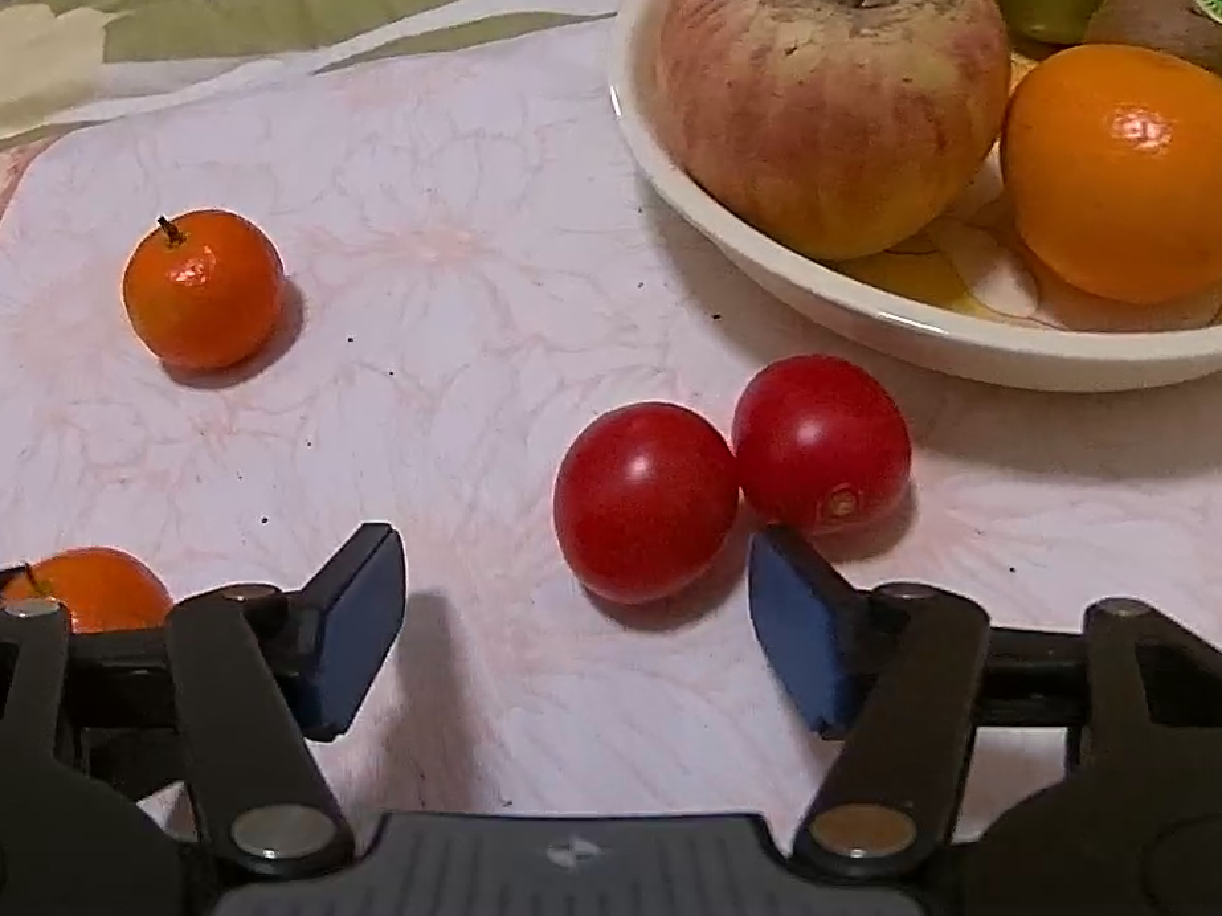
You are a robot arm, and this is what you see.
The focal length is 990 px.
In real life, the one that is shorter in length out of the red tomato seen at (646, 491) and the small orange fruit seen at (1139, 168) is the red tomato.
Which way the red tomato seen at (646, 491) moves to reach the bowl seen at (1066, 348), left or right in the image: right.
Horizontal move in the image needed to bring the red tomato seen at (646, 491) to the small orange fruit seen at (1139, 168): right.
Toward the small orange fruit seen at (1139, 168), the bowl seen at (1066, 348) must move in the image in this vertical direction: up.
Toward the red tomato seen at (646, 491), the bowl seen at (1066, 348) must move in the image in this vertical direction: down.
